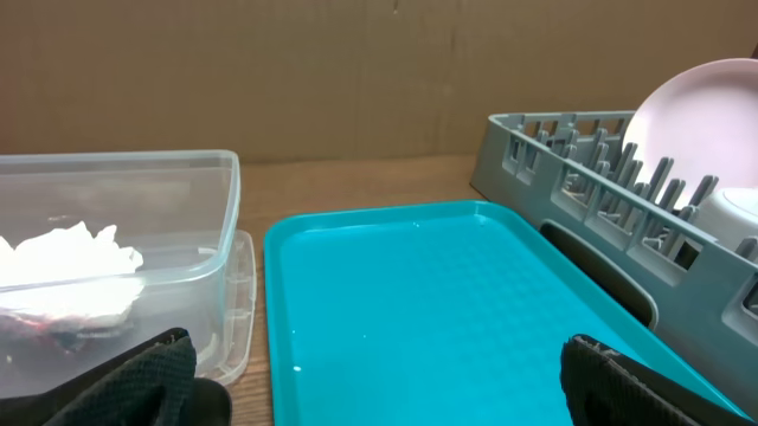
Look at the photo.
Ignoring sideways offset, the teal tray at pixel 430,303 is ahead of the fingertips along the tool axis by 20.8 cm.
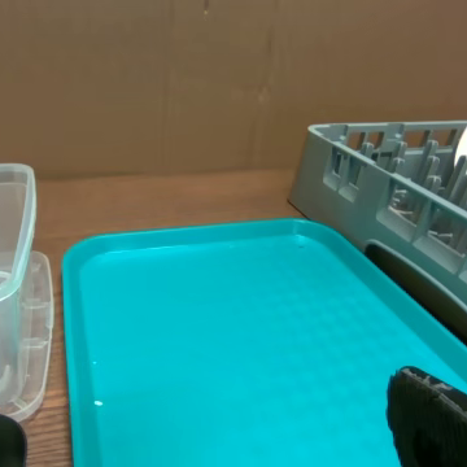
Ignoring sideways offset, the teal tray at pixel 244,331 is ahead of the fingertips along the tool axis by 20.9 cm.
